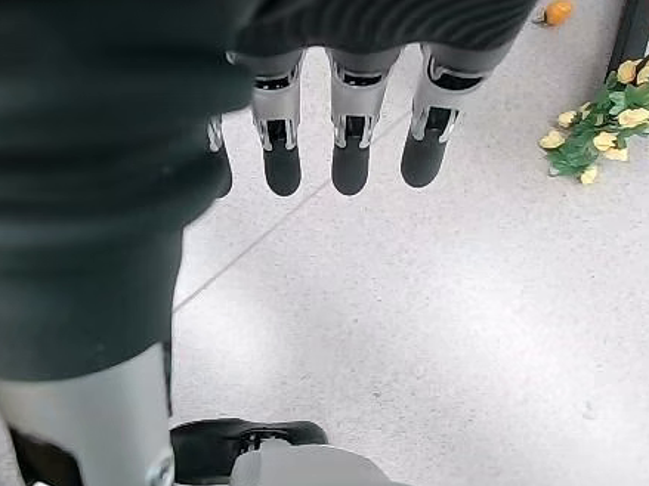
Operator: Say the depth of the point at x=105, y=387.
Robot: 62 mm
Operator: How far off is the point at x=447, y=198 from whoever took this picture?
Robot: 633 mm
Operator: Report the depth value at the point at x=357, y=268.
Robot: 600 mm
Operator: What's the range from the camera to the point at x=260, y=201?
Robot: 624 mm
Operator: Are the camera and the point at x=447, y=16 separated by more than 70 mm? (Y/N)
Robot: Y
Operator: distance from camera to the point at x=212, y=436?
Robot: 478 mm
